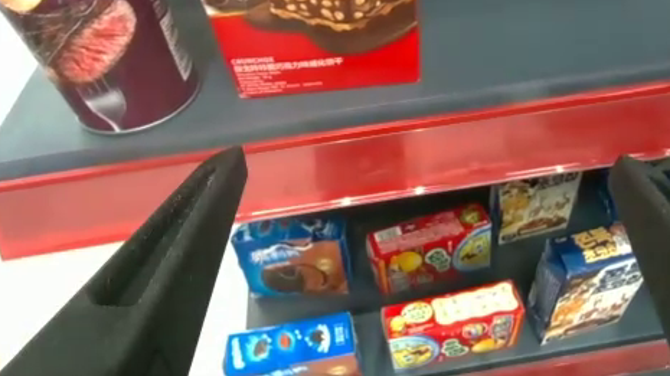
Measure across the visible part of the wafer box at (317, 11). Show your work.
Physical span ≈ 9.2 cm
Edges: (209, 13), (416, 10)
Span in the image = √((416 − 209)² + (13 − 10)²) = 207 px
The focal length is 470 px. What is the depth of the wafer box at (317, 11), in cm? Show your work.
Depth = focal length × physical span / span in the image = 470 × 9.2 / 207 = 20.9 cm
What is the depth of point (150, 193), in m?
0.227
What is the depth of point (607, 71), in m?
0.241
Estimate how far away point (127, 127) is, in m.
0.230
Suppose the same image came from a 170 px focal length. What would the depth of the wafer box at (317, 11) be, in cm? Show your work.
Depth = focal length × physical span / span in the image = 170 × 9.2 / 207 = 7.6 cm
